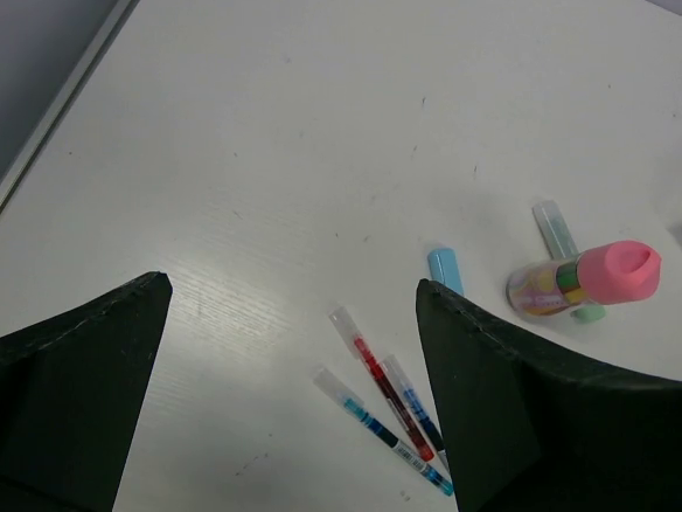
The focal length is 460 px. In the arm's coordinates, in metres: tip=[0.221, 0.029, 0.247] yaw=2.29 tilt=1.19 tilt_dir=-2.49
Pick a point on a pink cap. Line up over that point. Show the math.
Pink cap: at (620, 271)
Where the gripper would land: (253, 341)
Error right in the picture ~ 0.234 m
Error up in the picture ~ 0.041 m
Picture right, in the arm's axes = (cos(yaw), sin(yaw)) = (cos(2.29), sin(2.29)) = (-0.659, 0.752)
Picture up, in the arm's axes = (-sin(yaw), cos(yaw)) = (-0.752, -0.659)
Move = error right * picture right + error up * picture up = 0.234 * (-0.659, 0.752) + 0.041 * (-0.752, -0.659) = (-0.185, 0.149) m
Goal = tip + move = (0.221, 0.029) + (-0.185, 0.149) = (0.036, 0.178) m
Length of the move = sqrt((-0.185)**2 + 0.149**2) = 0.238 m
Lined up to begin with (within 0.02 m)? 0.238 >= 0.02, so no
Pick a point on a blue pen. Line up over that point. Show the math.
Blue pen: at (325, 380)
Where the gripper would land: (253, 341)
Error right in the picture ~ 0.059 m
Error up in the picture ~ -0.029 m
Picture right, in the arm's axes = (cos(yaw), sin(yaw)) = (cos(2.29), sin(2.29)) = (-0.659, 0.752)
Picture up, in the arm's axes = (-sin(yaw), cos(yaw)) = (-0.752, -0.659)
Move = error right * picture right + error up * picture up = 0.059 * (-0.659, 0.752) + (-0.029) * (-0.752, -0.659) = (-0.017, 0.063) m
Goal = tip + move = (0.221, 0.029) + (-0.017, 0.063) = (0.204, 0.092) m
Length of the move = sqrt((-0.017)**2 + 0.063**2) = 0.065 m
Lined up to begin with (within 0.02 m)? 0.065 >= 0.02, so no
